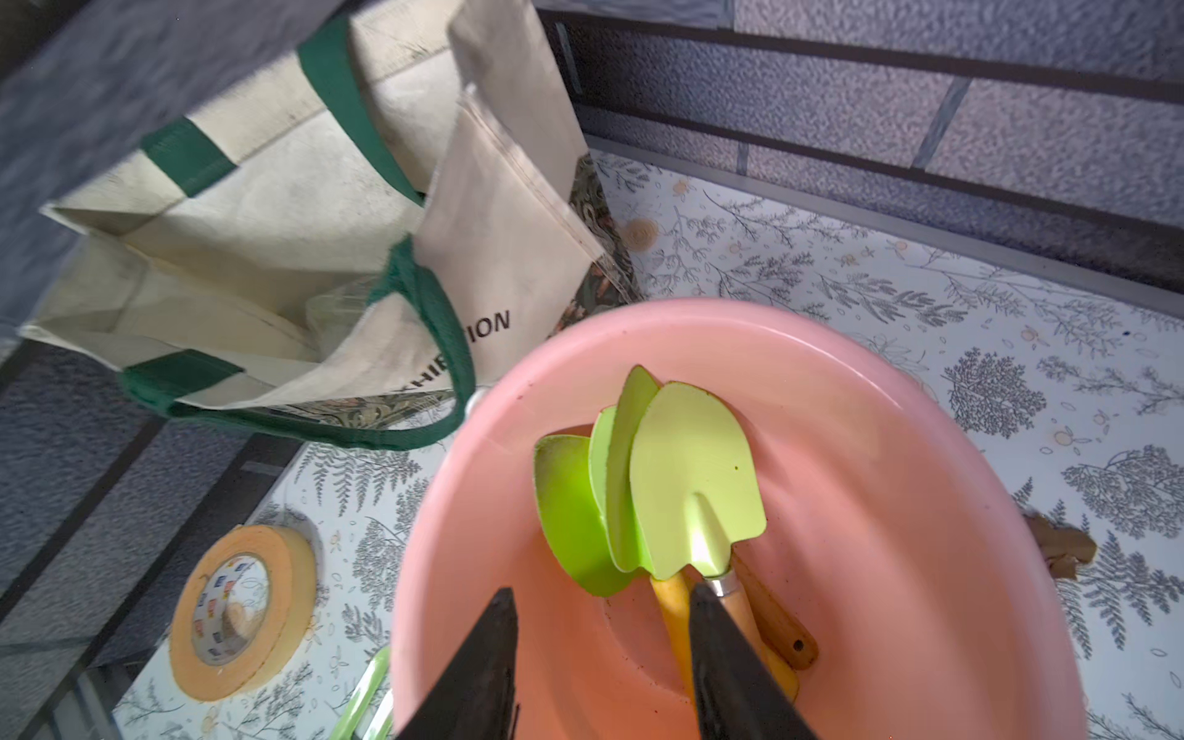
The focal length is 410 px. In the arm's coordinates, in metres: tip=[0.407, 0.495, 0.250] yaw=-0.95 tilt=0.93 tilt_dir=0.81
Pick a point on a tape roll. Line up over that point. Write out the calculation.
Tape roll: at (244, 607)
Going straight down, the gripper lands at: (665, 596)
Gap right in the image ≈ -0.378 m
Gap up in the image ≈ -0.018 m
Image right, in the arm's axes = (cos(yaw), sin(yaw)) = (cos(-0.95), sin(-0.95)) = (0.582, -0.813)
Image up, in the arm's axes = (-sin(yaw), cos(yaw)) = (0.813, 0.582)
Move = gap right × image right + gap up × image up = -0.378 × (0.582, -0.813) + (-0.018) × (0.813, 0.582) = (-0.235, 0.297) m
New position = tip + move = (0.407, 0.495) + (-0.235, 0.297) = (0.172, 0.792) m
Length of the move = √((-0.235)² + 0.297²) = 0.379 m
Already lined up (within 0.02 m)? 0.379 ≥ 0.02, so no
